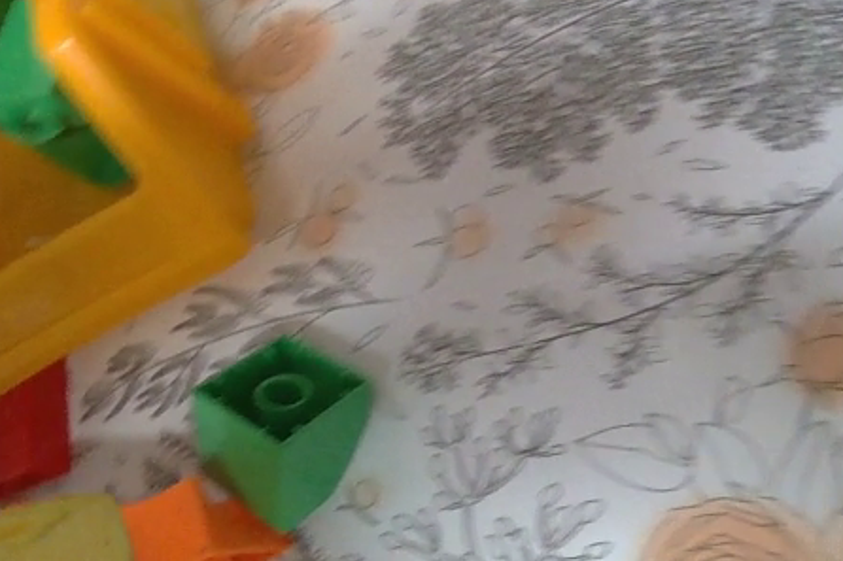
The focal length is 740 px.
The green lego at pixel (282, 414) lies, in relation to the red lego at pixel (10, 446), on the right side of it in the image.
Looking at the image, the green lego at pixel (282, 414) is positioned relative to the orange-yellow container at pixel (76, 244) in this vertical direction: down.
As viewed by the camera, the gripper fingers sit, relative to the orange-yellow container at pixel (76, 244), on the right.
Along the image's vertical axis, the red lego at pixel (10, 446) is displaced from the orange-yellow container at pixel (76, 244) in this direction: down.
